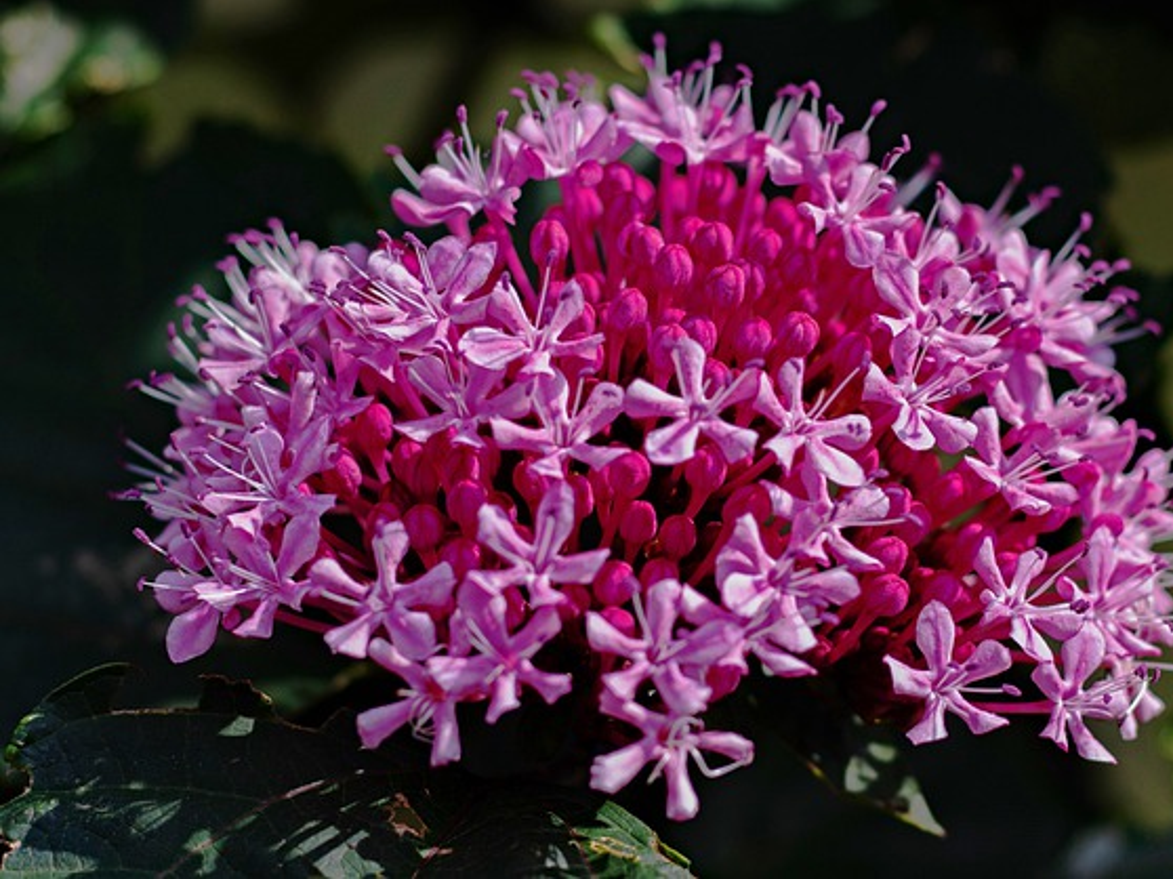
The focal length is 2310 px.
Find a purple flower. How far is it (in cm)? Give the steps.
Position in the image: (667, 753)
Edge pixels: (595, 758), (751, 762)
Apparent span = √((751 − 595)² + (762 − 758)²) = 156 px
True span ≈ 1.7 cm
Depth = focal length × true span / apparent span = 2310 × 1.7 / 156 = 25.2 cm
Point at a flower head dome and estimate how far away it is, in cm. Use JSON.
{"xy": [677, 440], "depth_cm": 26.6}
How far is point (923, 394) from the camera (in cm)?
27.8
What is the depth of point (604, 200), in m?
0.302
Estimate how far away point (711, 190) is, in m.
0.305
